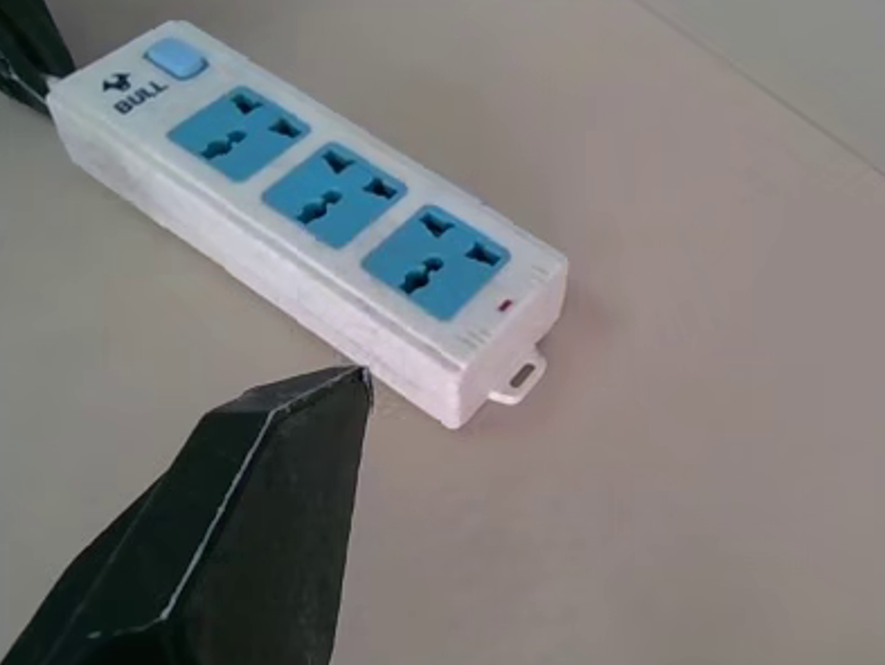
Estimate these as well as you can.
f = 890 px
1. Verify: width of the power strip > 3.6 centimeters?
Yep.
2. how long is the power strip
It measures roughly 17.8 centimeters.
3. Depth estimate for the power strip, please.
26.2 centimeters or so.
